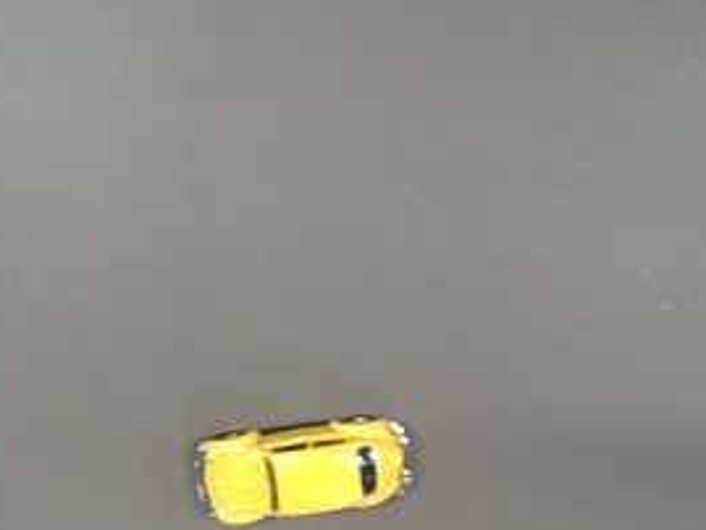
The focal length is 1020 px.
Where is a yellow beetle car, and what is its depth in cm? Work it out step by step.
Pixel: (318, 468)
Opposite edges: (199, 482), (407, 456)
Apparent span = √((407 - 199)² + (482 - 456)²) = 210 px
Actual span ≈ 10.8 cm
Depth = focal length × actual span / apparent span = 1020 × 10.8 / 210 = 52.5 cm
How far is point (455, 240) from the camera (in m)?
0.527
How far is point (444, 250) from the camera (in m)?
0.528
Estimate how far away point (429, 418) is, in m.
0.541
